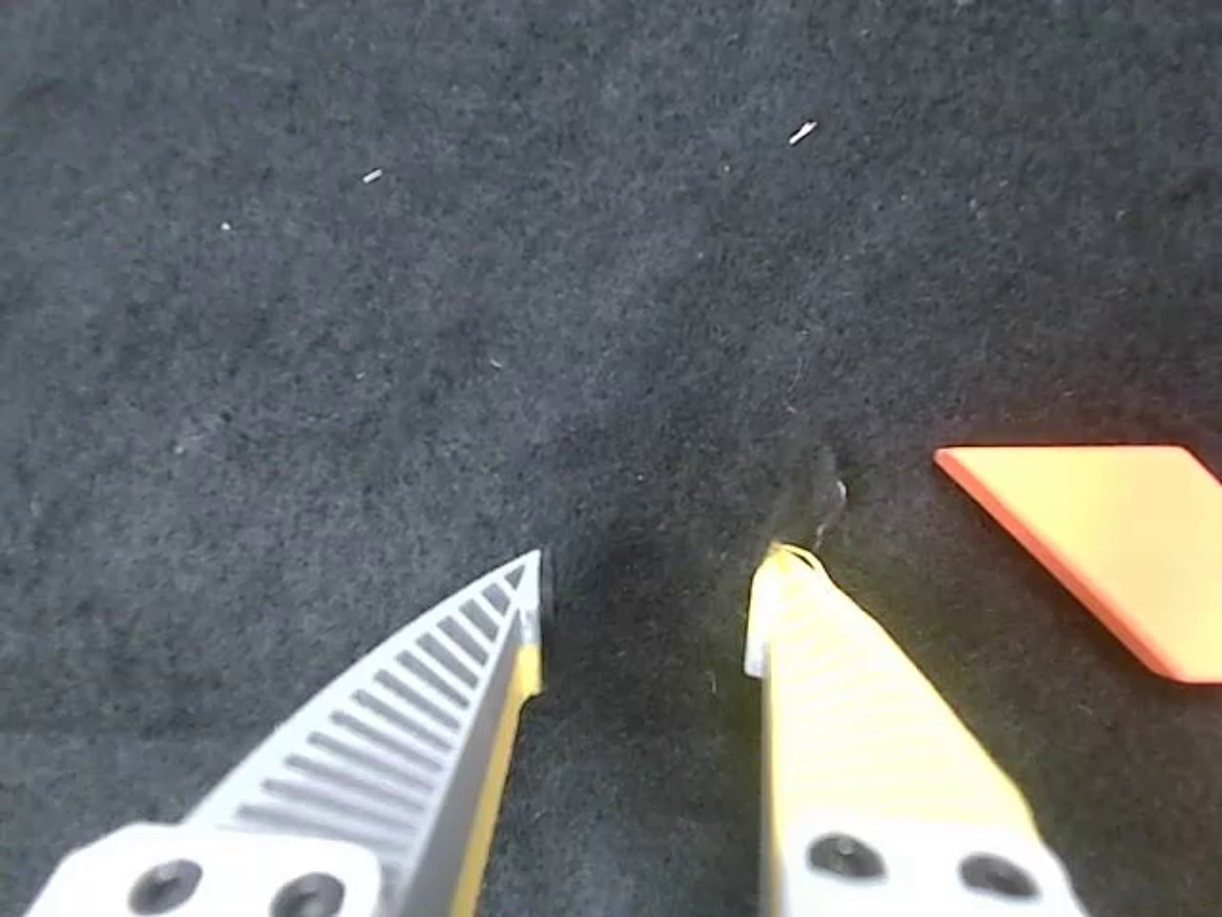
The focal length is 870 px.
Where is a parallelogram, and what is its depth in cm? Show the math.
Location: (1117, 545)
Endpoints: (1062, 583), (1188, 453)
Size in pixels = √((1188 − 1062)² + (583 − 453)²) = 181 px
Physical size ≈ 2.6 cm
Depth = focal length × physical size ÷ size in pixels = 870 × 2.6 ÷ 181 = 12.5 cm
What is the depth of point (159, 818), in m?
0.137
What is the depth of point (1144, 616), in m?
0.129
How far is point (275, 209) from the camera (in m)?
0.135
